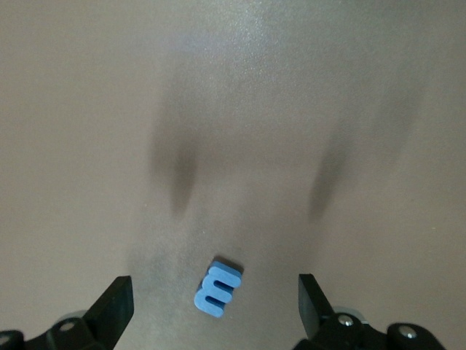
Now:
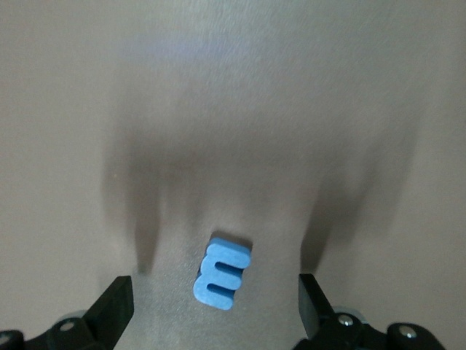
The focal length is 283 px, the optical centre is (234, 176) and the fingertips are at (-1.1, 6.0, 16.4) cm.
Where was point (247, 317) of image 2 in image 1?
[232, 324]
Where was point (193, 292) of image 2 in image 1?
[193, 300]
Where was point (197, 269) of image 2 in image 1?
[198, 283]
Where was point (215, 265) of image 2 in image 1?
[213, 282]
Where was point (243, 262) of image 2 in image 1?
[235, 282]
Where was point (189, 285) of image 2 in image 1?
[190, 294]
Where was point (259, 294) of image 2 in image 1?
[244, 308]
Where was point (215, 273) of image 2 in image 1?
[212, 288]
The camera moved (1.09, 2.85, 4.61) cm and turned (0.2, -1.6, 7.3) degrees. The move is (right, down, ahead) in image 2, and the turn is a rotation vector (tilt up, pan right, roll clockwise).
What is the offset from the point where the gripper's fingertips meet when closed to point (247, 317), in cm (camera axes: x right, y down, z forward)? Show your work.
Match in image 1: (232, 324)
Lens distortion: small
With the camera's turn undone = (232, 324) rotated by (-0.2, 1.6, -7.3) degrees = (259, 324)
Shift in x = 259 - 247 = 12 px
Pixels from centre = 259 - 234 = 25 px
Depth = (focal length * move right - pixels from centre * move ahead) / shift = (283 * 1.09 - 25 * 4.61) / 12 = (308.47 - 115.25) / 12 = 193.22 / 12 = 16.1 cm
Right of the camera = (x - centre x) * depth / focal length = (247 - 234) * 16.1 / 283 = 0.7 cm
Down from the camera = (y - centre y) * depth / focal length = (317 - 176) * 16.1 / 283 = 8.0 cm
Offset = (right, down, depth) - fingertips = (0.7, 8.0, 16.1) - (-1.1, 6.0, 16.4) = (1.8, 2.0, -0.3) cm
Between the fingers? no
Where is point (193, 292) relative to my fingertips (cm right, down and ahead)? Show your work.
Match in image 1: (193, 300)
Lens distortion: small
With the camera's turn undone = (193, 300) rotated by (-0.2, 1.6, -7.3) degrees = (217, 305)
Shift in x = 217 - 193 = 24 px
Pixels from centre = 217 - 234 = -17 px
Depth = (focal length * move right - pixels from centre * move ahead) / shift = (283 * 1.09 - (-17) * 4.61) / 24 = (308.47 - (-78.37)) / 24 = 386.84 / 24 = 16.1 cm
Right of the camera = (x - centre x) * depth / focal length = (193 - 234) * 16.1 / 283 = -2.3 cm
Down from the camera = (y - centre y) * depth / focal length = (292 - 176) * 16.1 / 283 = 6.6 cm
Offset = (right, down, depth) - fingertips = (-2.3, 6.6, 16.1) - (-1.1, 6.0, 16.4) = (-1.2, 0.6, -0.3) cm
Between the fingers? yes
